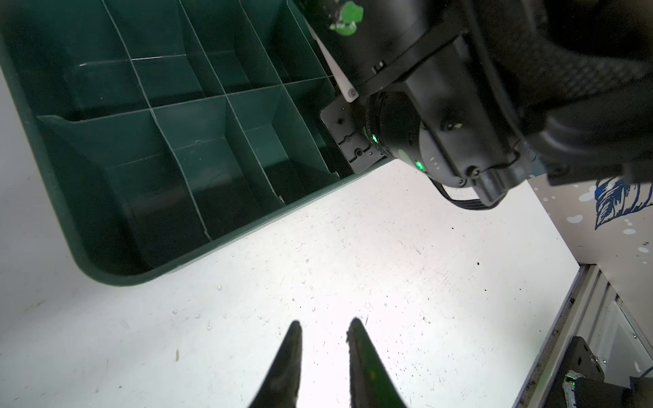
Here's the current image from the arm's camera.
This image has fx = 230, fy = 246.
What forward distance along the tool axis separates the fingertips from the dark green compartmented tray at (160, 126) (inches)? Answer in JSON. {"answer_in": 5.7}
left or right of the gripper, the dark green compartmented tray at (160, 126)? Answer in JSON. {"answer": "left"}
